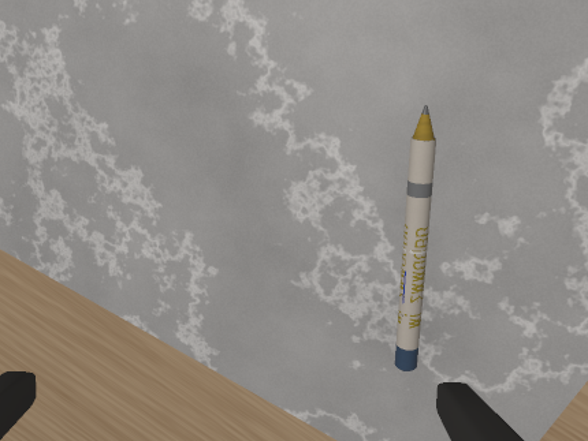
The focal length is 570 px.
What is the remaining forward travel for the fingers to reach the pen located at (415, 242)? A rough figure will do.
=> 7 cm
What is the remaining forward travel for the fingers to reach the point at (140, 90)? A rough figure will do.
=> 10 cm
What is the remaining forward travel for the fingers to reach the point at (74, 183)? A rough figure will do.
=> 12 cm
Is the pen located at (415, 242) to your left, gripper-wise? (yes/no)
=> No
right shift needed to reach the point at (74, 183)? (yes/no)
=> No
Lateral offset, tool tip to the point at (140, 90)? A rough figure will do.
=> 5 cm left
